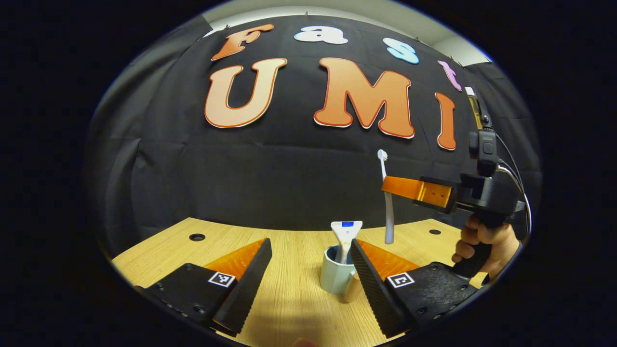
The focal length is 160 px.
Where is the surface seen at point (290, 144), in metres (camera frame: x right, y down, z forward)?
(-0.055, -0.117, 0.475)

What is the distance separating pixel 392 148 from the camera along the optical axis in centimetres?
49.4

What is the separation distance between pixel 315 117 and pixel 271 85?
20.9 centimetres

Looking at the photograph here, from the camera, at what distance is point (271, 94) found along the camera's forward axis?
0.436m

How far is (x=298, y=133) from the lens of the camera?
18.48 inches

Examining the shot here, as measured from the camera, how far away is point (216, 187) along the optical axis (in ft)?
1.608

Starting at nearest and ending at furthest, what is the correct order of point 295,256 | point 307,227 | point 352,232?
point 352,232 → point 295,256 → point 307,227

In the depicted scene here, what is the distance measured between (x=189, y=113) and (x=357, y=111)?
2.129 ft

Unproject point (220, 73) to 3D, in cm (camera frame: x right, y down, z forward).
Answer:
(-35.7, -47.6, 40.9)

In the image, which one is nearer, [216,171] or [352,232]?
[352,232]

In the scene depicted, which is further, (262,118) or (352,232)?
(262,118)

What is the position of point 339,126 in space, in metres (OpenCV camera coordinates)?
(0.100, -0.184, 0.465)

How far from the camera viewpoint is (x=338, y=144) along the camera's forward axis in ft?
1.586

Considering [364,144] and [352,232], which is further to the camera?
[364,144]

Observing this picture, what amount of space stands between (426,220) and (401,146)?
483 mm

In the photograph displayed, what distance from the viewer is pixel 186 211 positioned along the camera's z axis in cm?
49.8

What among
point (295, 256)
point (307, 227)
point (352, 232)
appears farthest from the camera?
point (307, 227)

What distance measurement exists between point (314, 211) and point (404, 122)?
19.91 inches

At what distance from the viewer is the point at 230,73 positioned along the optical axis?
16.29 inches

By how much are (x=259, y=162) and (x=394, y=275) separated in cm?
48.1

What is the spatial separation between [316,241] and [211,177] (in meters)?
0.450

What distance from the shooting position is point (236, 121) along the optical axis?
44.7 centimetres

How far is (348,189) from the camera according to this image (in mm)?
516
